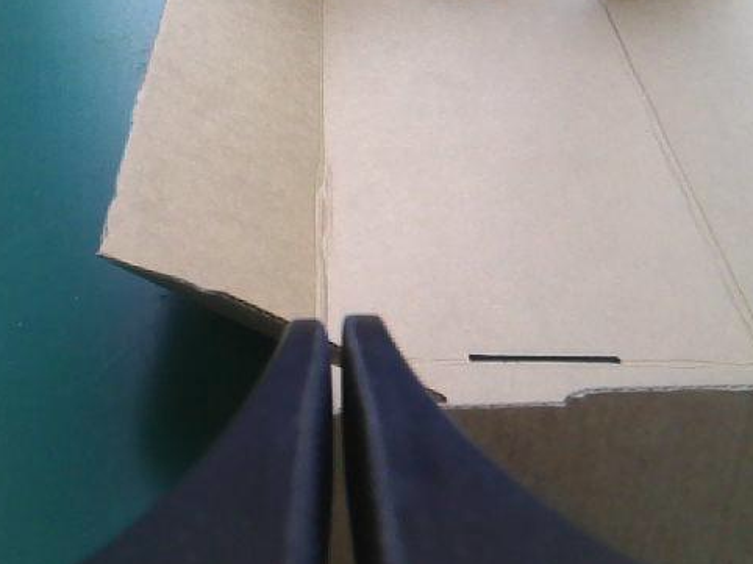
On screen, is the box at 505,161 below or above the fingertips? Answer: above
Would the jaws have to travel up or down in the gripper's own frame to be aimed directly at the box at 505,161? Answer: down
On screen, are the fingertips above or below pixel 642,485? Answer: above
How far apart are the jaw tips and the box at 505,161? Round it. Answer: 29 cm
